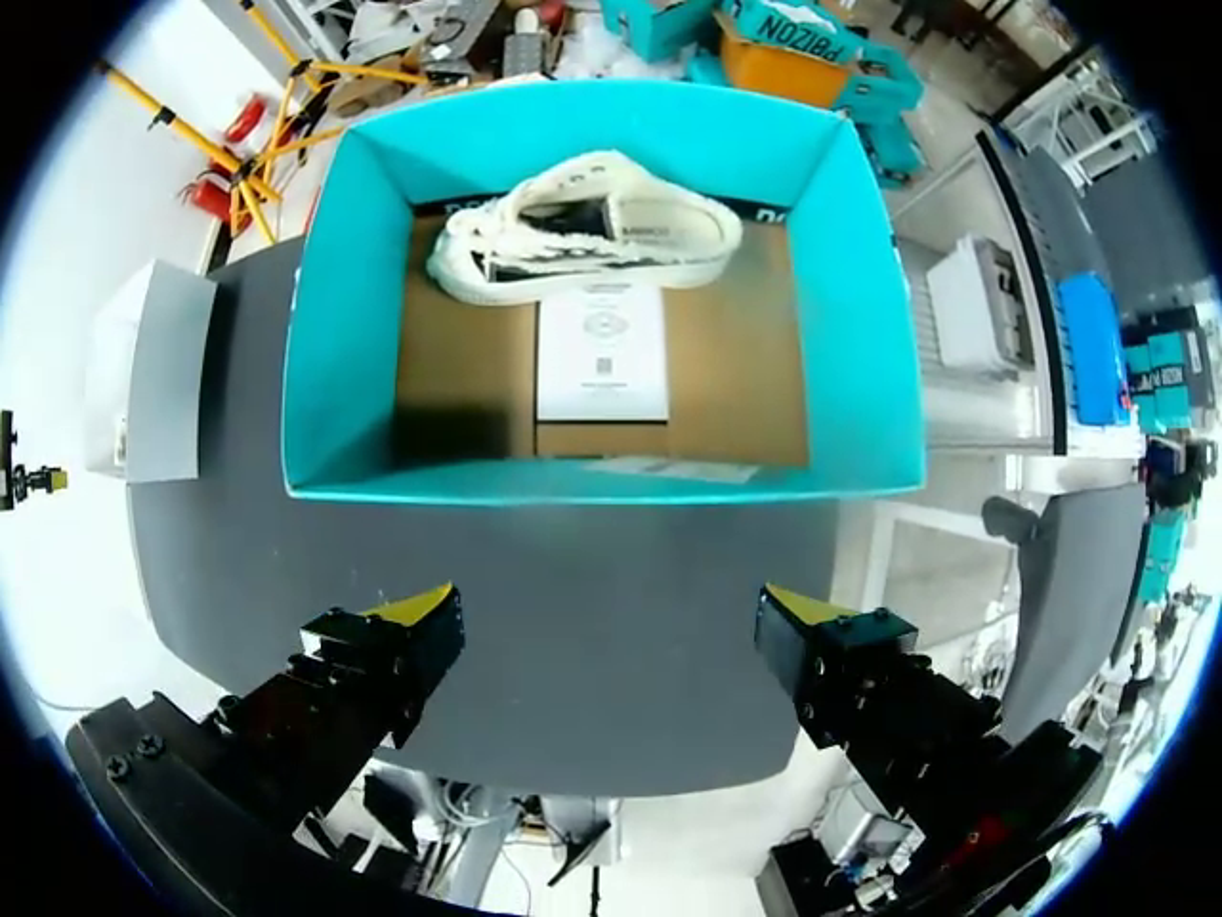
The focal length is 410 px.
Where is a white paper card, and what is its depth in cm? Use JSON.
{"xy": [602, 352], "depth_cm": 34.6}
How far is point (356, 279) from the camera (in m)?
0.253
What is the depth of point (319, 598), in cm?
34.6
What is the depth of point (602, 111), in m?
0.216
